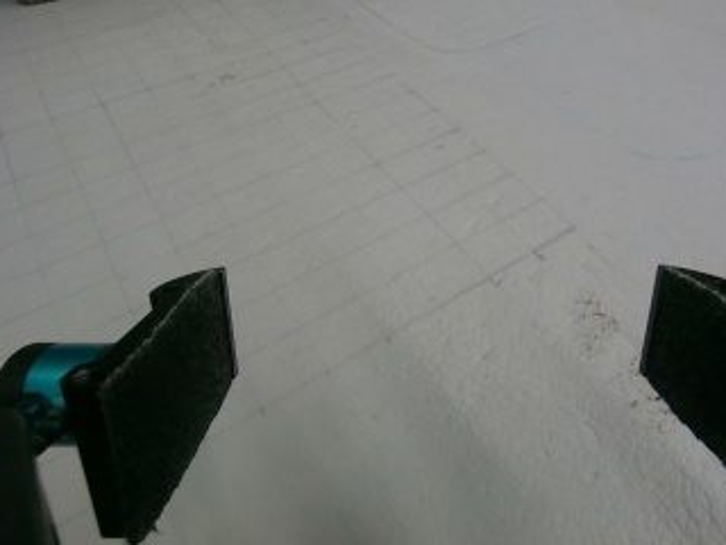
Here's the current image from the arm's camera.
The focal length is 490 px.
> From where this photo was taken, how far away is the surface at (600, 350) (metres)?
~0.167 m
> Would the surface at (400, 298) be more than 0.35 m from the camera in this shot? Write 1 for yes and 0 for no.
0
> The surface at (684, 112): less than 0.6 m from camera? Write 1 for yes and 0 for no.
1
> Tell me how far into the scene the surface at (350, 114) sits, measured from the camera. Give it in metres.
~0.254 m
